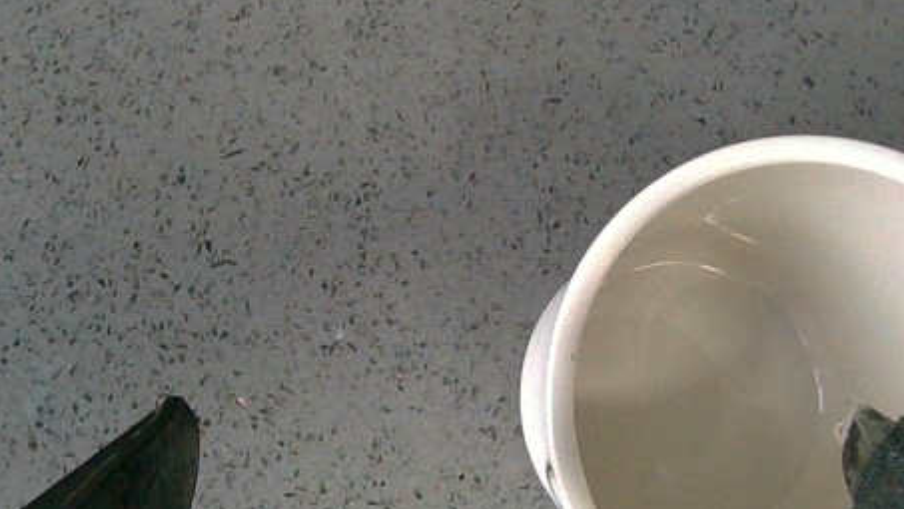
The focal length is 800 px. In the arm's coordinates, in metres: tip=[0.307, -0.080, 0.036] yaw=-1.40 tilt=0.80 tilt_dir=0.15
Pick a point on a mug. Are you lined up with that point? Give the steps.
Mug: pixel (791, 280)
Spot straight below the gripper: (454, 460)
Error right in the picture ≈ 0.084 m
Error up in the picture ≈ 0.046 m
Picture right, in the arm's axes = (cos(yaw), sin(yaw)) = (cos(-1.40), sin(-1.40)) = (0.170, -0.985)
Picture up, in the arm's axes = (-sin(yaw), cos(yaw)) = (0.985, 0.170)
Move = error right · picture right + error up · picture up = 0.084 · (0.170, -0.985) + 0.046 · (0.985, 0.170) = (0.060, -0.075) m
Target = tip + move = (0.307, -0.080) + (0.060, -0.075) = (0.367, -0.155) m
Distance to move = √(0.060² + (-0.075)²) = 0.096 m
Lined up (within 0.02 m)? 0.096 ≥ 0.02, so no
